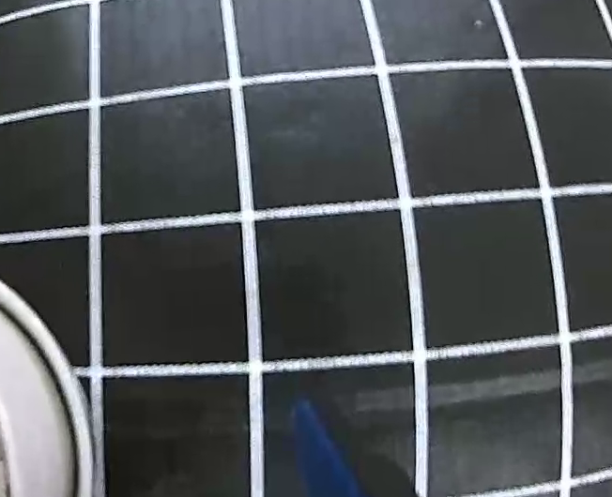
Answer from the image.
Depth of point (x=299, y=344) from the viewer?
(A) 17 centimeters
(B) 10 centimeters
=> A
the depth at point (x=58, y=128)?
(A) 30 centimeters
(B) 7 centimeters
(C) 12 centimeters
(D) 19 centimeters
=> D
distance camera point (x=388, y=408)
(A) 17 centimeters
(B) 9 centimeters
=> A
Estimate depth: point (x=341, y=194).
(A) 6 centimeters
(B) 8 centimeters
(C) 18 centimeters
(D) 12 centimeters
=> C
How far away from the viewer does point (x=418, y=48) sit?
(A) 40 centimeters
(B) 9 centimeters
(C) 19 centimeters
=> C
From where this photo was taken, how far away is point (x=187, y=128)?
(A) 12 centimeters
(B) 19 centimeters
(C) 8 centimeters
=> B
